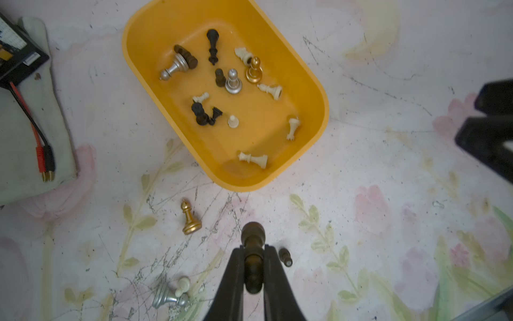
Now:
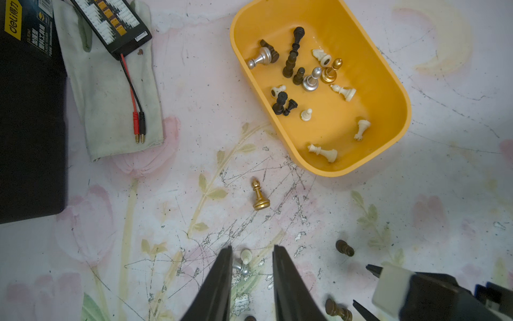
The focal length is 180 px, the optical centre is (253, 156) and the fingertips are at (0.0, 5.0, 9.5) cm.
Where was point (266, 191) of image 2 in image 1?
[199, 210]
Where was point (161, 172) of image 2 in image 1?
[79, 210]
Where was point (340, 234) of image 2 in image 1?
[282, 242]
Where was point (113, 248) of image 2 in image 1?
[31, 305]
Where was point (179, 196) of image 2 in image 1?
[103, 233]
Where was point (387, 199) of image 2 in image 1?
[327, 197]
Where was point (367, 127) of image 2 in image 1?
[298, 126]
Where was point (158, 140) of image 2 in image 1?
[68, 176]
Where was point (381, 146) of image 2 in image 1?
[304, 145]
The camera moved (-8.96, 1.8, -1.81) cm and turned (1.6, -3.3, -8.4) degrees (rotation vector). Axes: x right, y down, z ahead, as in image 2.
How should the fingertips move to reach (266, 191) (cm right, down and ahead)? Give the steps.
Same point in image 1: (199, 210)
Lens distortion: small
Corrected for the turn = (199, 210) rotated by (-1.6, 3.3, 8.4) degrees = (202, 207)
Shift in x = 202 - 266 = -64 px
Pixels from centre = 202 - 253 = -51 px
Depth = (focal length · move right - pixels from centre · move ahead) / shift = (180 · (-8.96) - (-51) · (-1.81)) / (-64) = (-1612.8 - 92.31) / (-64) = -1705.11 / (-64) = 26.6 cm
Right of the camera ≈ 1.9 cm
Down from the camera ≈ 4.8 cm
From the fingertips = (right, down, depth) - fingertips = (1.9, 4.8, 26.6) - (0.0, 5.0, 9.5) = (1.9, -0.2, 17.1) cm
Between the fingers? no
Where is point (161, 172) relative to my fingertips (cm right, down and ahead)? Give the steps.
Same point in image 1: (79, 210)
Lens distortion: small
Corrected for the turn = (79, 210) rotated by (-1.6, 3.3, 8.4) degrees = (91, 188)
Shift in x = 91 - 161 = -70 px
Pixels from centre = 91 - 253 = -162 px
Depth = (focal length · move right - pixels from centre · move ahead) / shift = (180 · (-8.96) - (-162) · (-1.81)) / (-70) = (-1612.8 - 293.22) / (-70) = -1906.02 / (-70) = 27.2 cm
Right of the camera = (x - centre x) · depth / focal length = (161 - 253) · 27.2 / 180 = -13.9 cm
Down from the camera = (y - centre y) · depth / focal length = (172 - 156) · 27.2 / 180 = 2.4 cm
From the fingertips = (right, down, depth) - fingertips = (-13.9, 2.4, 27.2) - (0.0, 5.0, 9.5) = (-13.9, -2.6, 17.7) cm
Between the fingers? no
